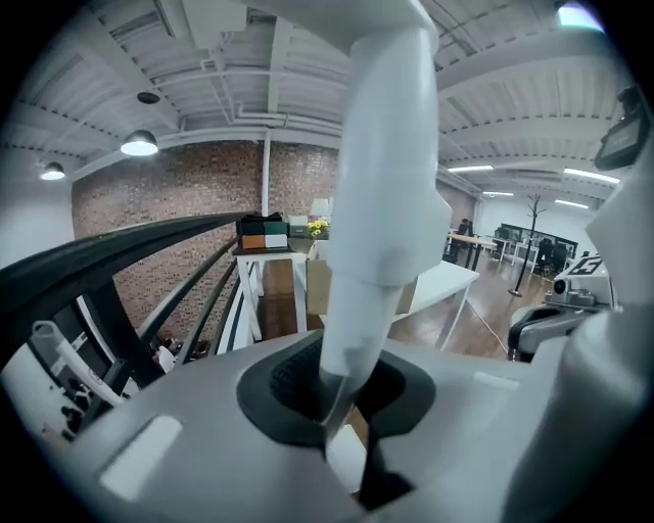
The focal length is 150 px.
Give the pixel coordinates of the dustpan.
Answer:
(74,362)

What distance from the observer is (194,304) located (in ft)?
7.449

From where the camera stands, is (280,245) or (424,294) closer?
(424,294)

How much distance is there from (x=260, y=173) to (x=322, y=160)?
3.993 feet

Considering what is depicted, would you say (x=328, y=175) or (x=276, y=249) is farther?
(x=328, y=175)

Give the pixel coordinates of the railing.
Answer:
(103,257)

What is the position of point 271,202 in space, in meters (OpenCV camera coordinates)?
(-1.025, -1.031, 2.590)

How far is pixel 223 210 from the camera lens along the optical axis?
226.6 centimetres

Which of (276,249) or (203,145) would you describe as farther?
(203,145)

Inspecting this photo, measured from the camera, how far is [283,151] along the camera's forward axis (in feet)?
7.928

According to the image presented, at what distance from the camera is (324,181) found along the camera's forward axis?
2.853 metres

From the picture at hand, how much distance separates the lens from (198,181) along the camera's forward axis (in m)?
1.959

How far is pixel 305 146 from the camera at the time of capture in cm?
253.4

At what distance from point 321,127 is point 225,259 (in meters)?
2.970

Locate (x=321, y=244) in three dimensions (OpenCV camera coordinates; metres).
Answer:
(-0.023, -0.051, 0.508)

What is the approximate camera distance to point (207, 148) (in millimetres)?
1877

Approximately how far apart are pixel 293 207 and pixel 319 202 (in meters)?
1.502

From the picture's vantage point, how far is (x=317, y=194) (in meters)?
2.869

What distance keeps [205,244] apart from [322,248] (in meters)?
2.720
